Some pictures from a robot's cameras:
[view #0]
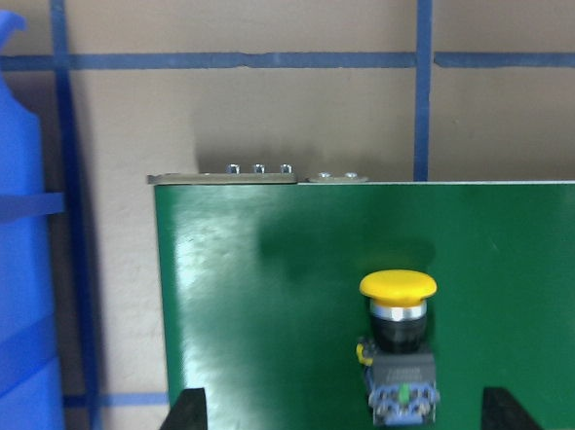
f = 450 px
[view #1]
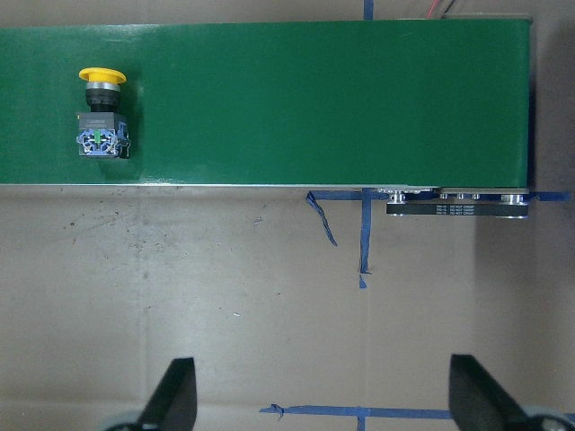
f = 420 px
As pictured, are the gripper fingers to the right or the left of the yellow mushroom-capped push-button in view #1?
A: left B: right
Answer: B
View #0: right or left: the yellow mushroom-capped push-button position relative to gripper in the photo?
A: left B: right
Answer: B
